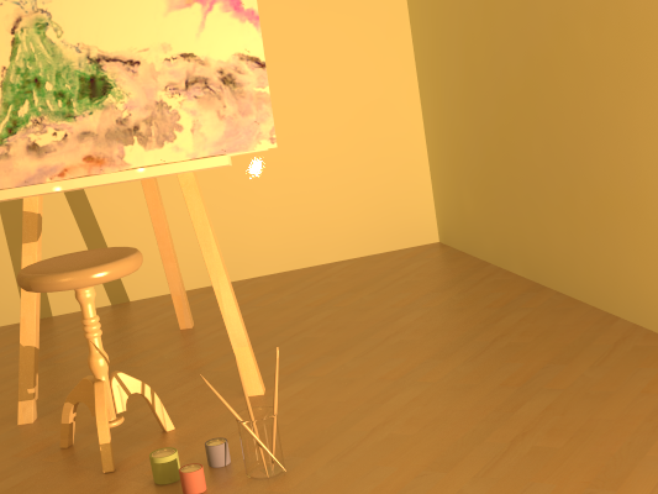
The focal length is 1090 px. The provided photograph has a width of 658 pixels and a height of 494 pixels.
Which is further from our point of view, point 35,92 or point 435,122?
point 435,122

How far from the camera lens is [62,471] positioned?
294 centimetres

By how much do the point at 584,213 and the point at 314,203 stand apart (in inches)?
66.4

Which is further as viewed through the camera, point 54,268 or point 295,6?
point 295,6

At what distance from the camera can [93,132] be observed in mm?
3329

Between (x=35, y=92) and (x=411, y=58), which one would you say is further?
(x=411, y=58)

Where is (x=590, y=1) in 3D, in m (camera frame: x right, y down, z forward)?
(0.79, -0.75, 3.44)

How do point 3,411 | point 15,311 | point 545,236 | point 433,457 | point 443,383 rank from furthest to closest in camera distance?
point 15,311 > point 545,236 > point 3,411 > point 443,383 > point 433,457

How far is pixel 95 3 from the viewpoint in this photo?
3.34m

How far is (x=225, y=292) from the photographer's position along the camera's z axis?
3365 millimetres

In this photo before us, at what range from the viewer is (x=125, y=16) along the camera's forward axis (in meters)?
3.34

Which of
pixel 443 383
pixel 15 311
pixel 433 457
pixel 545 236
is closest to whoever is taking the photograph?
pixel 433 457

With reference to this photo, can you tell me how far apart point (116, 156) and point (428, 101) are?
213cm

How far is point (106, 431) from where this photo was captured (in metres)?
2.89

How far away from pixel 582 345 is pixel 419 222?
196cm

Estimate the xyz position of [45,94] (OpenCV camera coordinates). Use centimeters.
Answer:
(-88, -47, 334)

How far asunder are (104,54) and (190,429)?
117cm

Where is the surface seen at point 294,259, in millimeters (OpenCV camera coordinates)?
(-165, 61, 5185)

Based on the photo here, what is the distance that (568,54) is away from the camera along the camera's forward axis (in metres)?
3.65

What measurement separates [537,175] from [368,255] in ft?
4.45

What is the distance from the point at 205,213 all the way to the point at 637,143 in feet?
4.26

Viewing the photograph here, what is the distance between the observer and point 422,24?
16.3 feet

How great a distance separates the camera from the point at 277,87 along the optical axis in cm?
505
